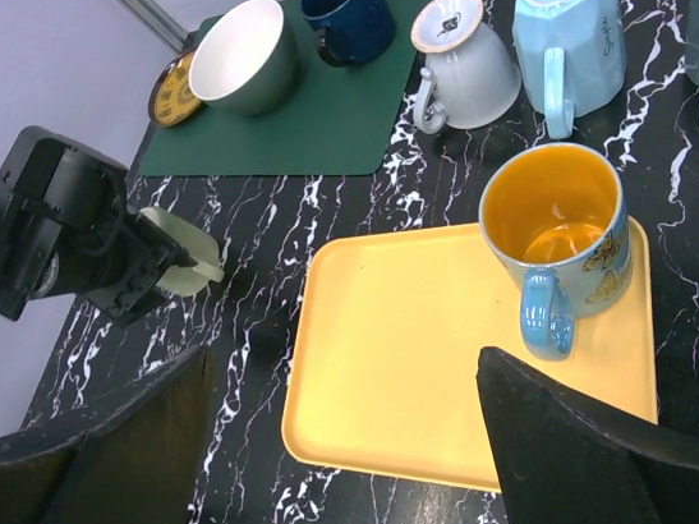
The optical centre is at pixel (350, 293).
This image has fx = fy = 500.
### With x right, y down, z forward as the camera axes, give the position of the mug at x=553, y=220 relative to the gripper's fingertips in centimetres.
(16.2, -7.6, 24.3)

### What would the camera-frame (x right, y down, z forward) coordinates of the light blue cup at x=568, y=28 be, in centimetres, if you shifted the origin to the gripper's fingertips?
(16.3, -21.5, 21.7)

